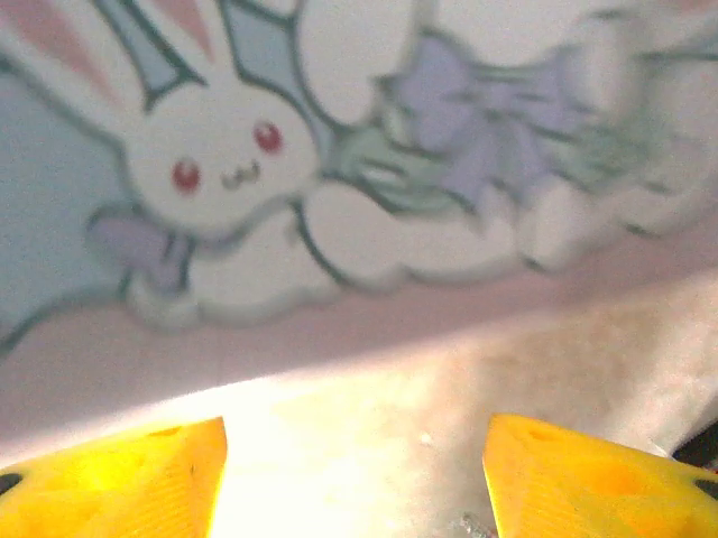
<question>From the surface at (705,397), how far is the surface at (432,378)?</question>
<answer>Roughly 10.0 inches in a straight line.</answer>
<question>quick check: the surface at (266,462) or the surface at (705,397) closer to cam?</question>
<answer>It's the surface at (266,462).</answer>
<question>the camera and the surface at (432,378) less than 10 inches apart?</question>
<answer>yes</answer>
